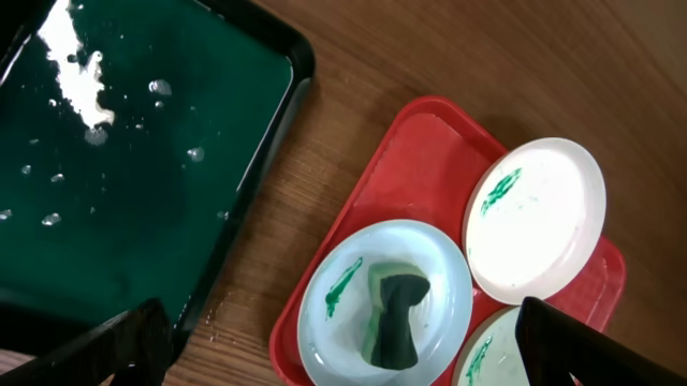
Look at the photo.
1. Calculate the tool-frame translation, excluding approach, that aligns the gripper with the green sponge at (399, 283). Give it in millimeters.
50 mm to the right / 137 mm down.
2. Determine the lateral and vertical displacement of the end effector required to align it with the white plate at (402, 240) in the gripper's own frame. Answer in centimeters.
5.7 cm to the right / 11.9 cm down.
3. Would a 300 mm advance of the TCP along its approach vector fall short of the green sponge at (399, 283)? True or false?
False.
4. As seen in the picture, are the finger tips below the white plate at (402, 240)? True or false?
True.
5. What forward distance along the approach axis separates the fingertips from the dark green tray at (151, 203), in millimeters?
Approximately 163 mm.
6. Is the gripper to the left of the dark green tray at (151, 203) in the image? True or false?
False.
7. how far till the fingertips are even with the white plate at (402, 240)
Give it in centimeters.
Approximately 21.6 cm.
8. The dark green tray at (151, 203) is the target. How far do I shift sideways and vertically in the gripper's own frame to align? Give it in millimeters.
146 mm to the left / 50 mm down.
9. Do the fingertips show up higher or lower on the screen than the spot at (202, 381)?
Higher.
